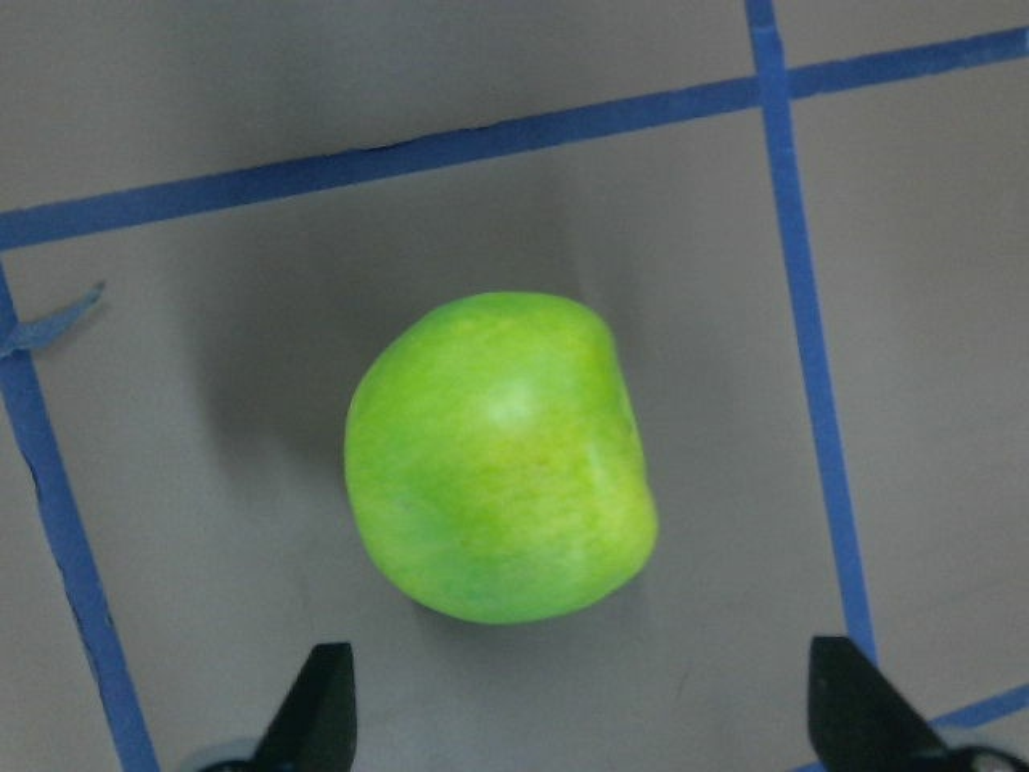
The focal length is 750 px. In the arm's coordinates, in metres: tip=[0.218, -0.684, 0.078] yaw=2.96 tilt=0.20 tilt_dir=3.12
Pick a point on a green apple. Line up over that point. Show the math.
Green apple: pixel (502, 502)
Where the gripper would land: (544, 605)
Error right in the picture ~ -0.010 m
Error up in the picture ~ 0.028 m
Picture right, in the arm's axes = (cos(yaw), sin(yaw)) = (cos(2.96), sin(2.96)) = (-0.984, 0.181)
Picture up, in the arm's axes = (-sin(yaw), cos(yaw)) = (-0.181, -0.984)
Move = error right * picture right + error up * picture up = -0.010 * (-0.984, 0.181) + 0.028 * (-0.181, -0.984) = (0.005, -0.029) m
New position = tip + move = (0.218, -0.684) + (0.005, -0.029) = (0.223, -0.713) m
Length of the move = sqrt(0.005**2 + (-0.029)**2) = 0.029 m
Lined up already (within 0.02 m)? 0.029 >= 0.02, so no
